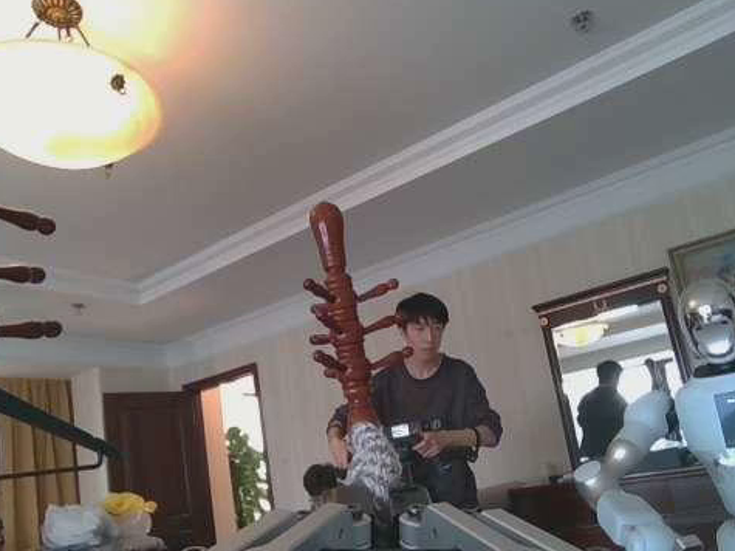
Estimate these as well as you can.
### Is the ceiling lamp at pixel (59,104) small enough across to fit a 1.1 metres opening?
Yes

